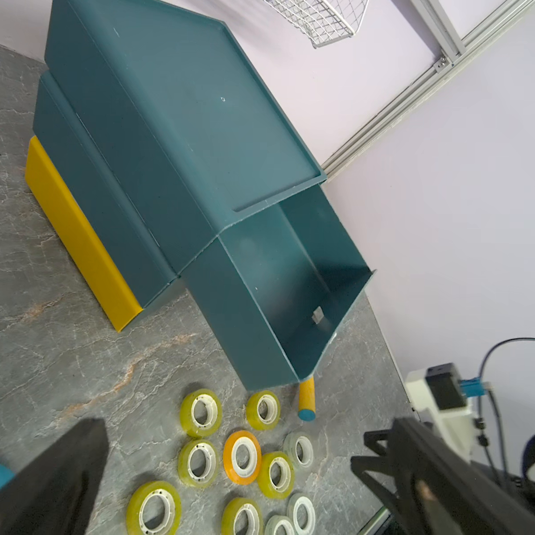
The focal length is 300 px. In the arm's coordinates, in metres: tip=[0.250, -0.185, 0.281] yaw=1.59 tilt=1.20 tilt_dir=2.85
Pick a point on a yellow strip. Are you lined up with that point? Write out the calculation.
Yellow strip: pixel (85, 248)
Going straight down, the gripper lands at: (61, 472)
Error right in the image ≈ -0.047 m, after correcting for the viewing angle (in raw pixels, the point is right of the landing spot)
Error up in the image ≈ 0.181 m
Image right, in the arm's axes = (cos(yaw), sin(yaw)) = (cos(1.59), sin(1.59)) = (-0.019, 1.000)
Image up, in the arm's axes = (-sin(yaw), cos(yaw)) = (-1.000, -0.019)
Move = error right · image right + error up · image up = -0.047 · (-0.019, 1.000) + 0.181 · (-1.000, -0.019) = (-0.180, -0.050) m
New position = tip + move = (0.250, -0.185) + (-0.180, -0.050) = (0.070, -0.235) m
Length of the move = √((-0.180)² + (-0.050)²) = 0.187 m
Lined up (within 0.02 m)? 0.187 ≥ 0.02, so no
